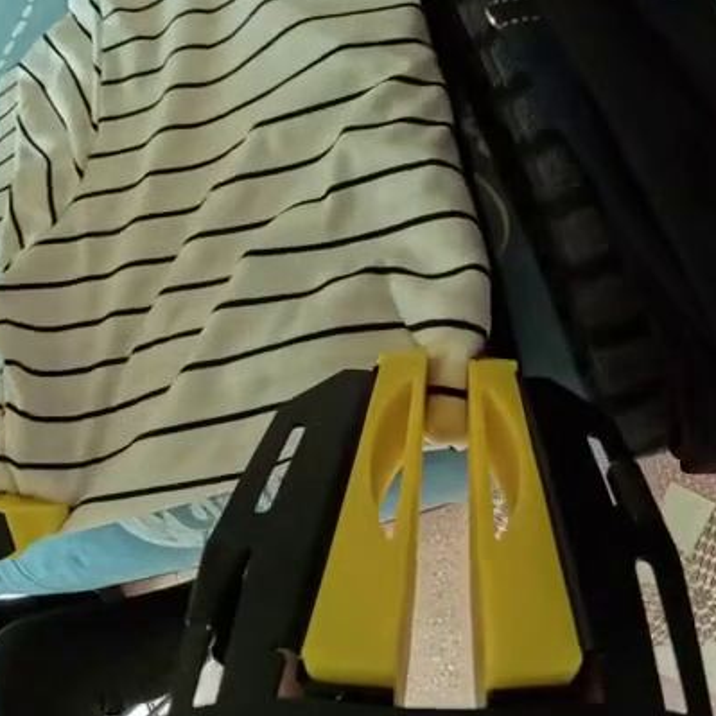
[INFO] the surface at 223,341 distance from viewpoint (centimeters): 21
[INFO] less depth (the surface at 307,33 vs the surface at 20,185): surface at 307,33
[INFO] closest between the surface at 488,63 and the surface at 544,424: surface at 544,424
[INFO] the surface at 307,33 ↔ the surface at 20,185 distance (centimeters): 18
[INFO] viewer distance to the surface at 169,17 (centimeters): 24
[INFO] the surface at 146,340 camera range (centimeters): 23
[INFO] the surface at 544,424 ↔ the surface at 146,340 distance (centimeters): 20
